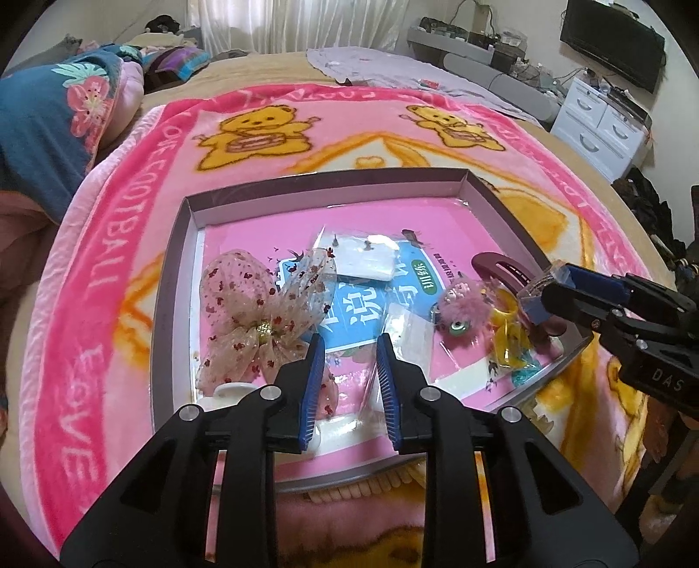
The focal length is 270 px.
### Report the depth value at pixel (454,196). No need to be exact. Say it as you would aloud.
Twelve inches.

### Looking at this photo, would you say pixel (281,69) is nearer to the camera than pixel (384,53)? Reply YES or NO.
YES.

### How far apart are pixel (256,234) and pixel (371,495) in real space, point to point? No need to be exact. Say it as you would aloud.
Nine inches.

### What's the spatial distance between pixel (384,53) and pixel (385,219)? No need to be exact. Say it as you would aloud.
Sixty-one inches.

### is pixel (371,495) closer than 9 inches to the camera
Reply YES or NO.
YES.

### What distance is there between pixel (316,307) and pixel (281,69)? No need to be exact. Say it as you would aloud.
Thirty-eight inches.

